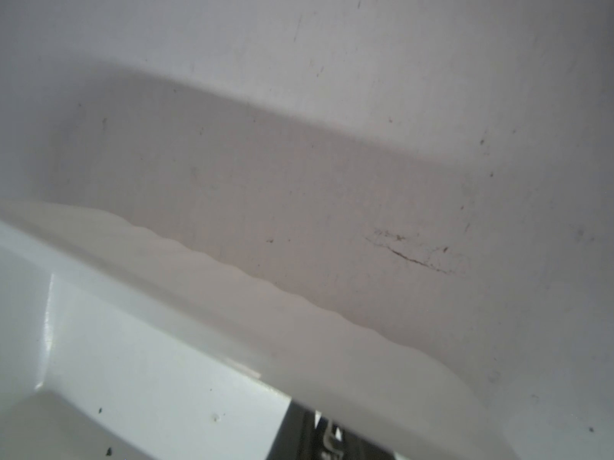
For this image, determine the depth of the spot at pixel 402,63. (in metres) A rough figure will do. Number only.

0.10

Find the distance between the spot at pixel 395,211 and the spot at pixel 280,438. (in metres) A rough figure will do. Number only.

0.08

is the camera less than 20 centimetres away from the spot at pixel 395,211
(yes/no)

yes

